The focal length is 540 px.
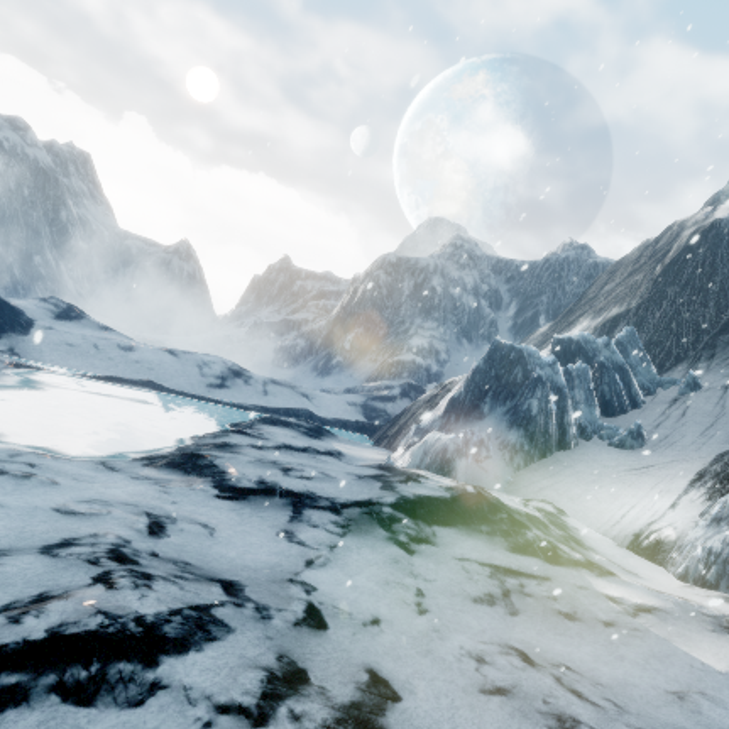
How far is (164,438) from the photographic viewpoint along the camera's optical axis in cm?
2136

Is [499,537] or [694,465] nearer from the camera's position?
[499,537]

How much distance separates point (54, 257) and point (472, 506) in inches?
3426

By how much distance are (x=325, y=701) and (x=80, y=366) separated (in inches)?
1482

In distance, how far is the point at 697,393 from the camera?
30.8m

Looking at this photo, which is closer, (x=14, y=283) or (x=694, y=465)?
(x=694, y=465)

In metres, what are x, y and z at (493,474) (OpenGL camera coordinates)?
(5.63, -4.81, -22.75)

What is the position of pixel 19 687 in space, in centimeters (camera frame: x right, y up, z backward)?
(-271, -258, -443)

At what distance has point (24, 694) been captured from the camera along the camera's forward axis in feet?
14.4

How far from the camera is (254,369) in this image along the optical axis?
2834 inches

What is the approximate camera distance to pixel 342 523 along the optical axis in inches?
456

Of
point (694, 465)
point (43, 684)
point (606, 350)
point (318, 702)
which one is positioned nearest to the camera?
point (43, 684)

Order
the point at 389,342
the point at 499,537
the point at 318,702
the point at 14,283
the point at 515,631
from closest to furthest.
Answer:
the point at 318,702 → the point at 515,631 → the point at 499,537 → the point at 389,342 → the point at 14,283

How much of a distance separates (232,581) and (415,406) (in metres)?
27.4

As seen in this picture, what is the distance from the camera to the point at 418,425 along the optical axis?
89.3ft

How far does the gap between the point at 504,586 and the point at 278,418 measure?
63.7ft

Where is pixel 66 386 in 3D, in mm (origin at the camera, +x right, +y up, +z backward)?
(-14846, -1234, -28863)

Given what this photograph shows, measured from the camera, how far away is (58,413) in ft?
71.4

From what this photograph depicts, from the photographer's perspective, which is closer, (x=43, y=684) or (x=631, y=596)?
(x=43, y=684)

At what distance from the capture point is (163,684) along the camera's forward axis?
4.86 meters

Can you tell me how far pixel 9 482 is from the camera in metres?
9.96

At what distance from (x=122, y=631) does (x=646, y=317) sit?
40401mm

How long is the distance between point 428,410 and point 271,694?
25311 mm
